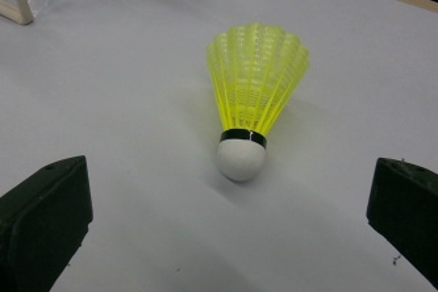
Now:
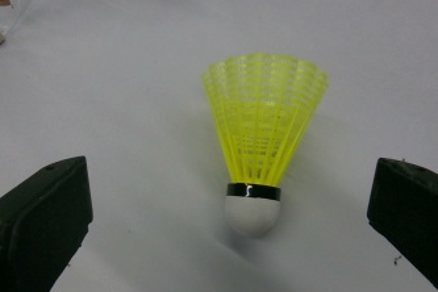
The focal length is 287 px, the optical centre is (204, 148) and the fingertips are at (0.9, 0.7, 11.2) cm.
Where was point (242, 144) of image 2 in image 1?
[236, 97]
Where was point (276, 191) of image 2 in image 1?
[263, 138]
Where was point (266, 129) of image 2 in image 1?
[257, 85]
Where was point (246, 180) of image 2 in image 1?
[238, 127]
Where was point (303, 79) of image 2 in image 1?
[289, 49]
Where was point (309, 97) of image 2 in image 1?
[293, 66]
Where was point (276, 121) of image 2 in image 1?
[265, 79]
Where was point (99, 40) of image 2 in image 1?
[116, 29]
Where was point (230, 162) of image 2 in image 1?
[225, 114]
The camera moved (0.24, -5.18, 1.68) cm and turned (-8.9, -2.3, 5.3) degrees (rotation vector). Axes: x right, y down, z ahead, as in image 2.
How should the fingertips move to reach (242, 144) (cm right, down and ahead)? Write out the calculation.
Same point in image 1: (236, 97)
Lens distortion: small
Without the rotation = (236, 97) rotated by (8.9, 2.3, -5.3) degrees = (242, 45)
Parallax in y = 45 - 144 = -99 px
Pixels from centre = 45 - 148 = -103 px
Depth = (focal length · move down - pixels from centre · move ahead) / parallax = (287 · (-5.18) - (-103) · 1.68) / (-99) = (-1486.66 - (-173.04)) / (-99) = -1313.62 / (-99) = 13.3 cm
Right of the camera = (x - centre x) · depth / focal length = (242 - 204) · 13.3 / 287 = 1.8 cm
Down from the camera = (y - centre y) · depth / focal length = (144 - 148) · 13.3 / 287 = -0.2 cm
From the fingertips = (right, down, depth) - fingertips = (1.8, -0.2, 13.3) - (0.9, 0.7, 11.2) = (0.9, -0.9, 2.1) cm
Would the fingertips close on that exact spot? no
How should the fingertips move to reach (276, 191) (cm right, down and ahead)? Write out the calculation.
Same point in image 1: (263, 138)
Lens distortion: small
Without the rotation = (263, 138) rotated by (8.9, 2.3, -5.3) degrees = (273, 86)
Parallax in y = 86 - 191 = -105 px
Pixels from centre = 86 - 148 = -62 px
Depth = (focal length · move down - pixels from centre · move ahead) / parallax = (287 · (-5.18) - (-62) · 1.68) / (-105) = (-1486.66 - (-104.16)) / (-105) = -1382.5 / (-105) = 13.2 cm
Right of the camera = (x - centre x) · depth / focal length = (276 - 204) · 13.2 / 287 = 3.3 cm
Down from the camera = (y - centre y) · depth / focal length = (191 - 148) · 13.2 / 287 = 2.0 cm
From the fingertips = (right, down, depth) - fingertips = (3.3, 2.0, 13.2) - (0.9, 0.7, 11.2) = (2.4, 1.3, 2.0) cm
Would the fingertips close on that exact spot? no
